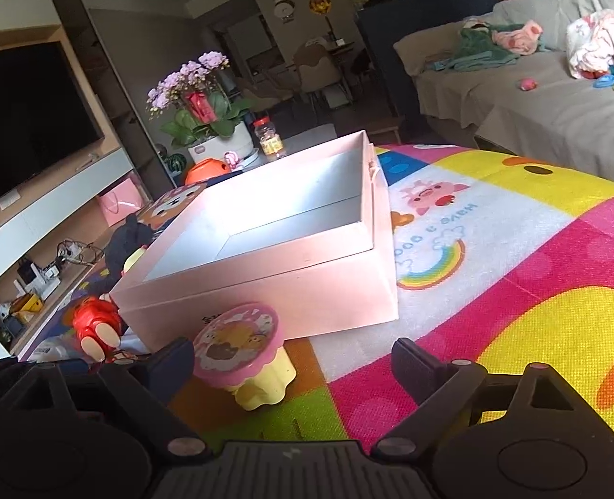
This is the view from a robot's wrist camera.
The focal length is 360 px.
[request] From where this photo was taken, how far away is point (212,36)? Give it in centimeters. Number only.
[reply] 533.9
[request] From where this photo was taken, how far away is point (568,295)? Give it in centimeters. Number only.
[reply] 14.9
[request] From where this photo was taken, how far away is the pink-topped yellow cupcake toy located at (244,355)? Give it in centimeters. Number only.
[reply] 16.4
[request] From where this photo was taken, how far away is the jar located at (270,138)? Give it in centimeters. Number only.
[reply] 133.3
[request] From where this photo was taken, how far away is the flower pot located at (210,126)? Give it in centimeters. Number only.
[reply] 125.3
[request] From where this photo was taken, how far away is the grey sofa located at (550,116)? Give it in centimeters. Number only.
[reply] 59.7
